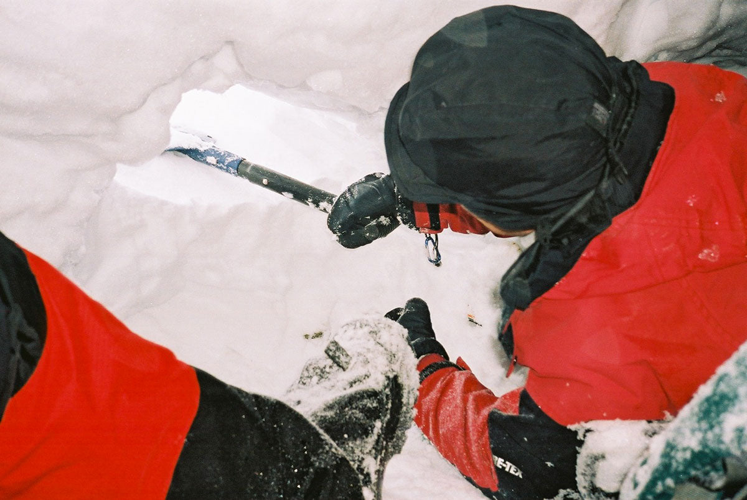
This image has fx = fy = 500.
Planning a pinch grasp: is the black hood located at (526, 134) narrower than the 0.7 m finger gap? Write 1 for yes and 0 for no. 1
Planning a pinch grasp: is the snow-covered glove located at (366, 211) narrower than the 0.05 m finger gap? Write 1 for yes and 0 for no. 0
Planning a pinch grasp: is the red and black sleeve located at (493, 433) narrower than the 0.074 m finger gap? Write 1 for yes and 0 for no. 0
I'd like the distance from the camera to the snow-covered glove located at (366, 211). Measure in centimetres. roughly 94.5 cm
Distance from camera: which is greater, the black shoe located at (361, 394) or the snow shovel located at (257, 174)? the snow shovel
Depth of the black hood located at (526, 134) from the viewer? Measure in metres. roughly 0.482 m
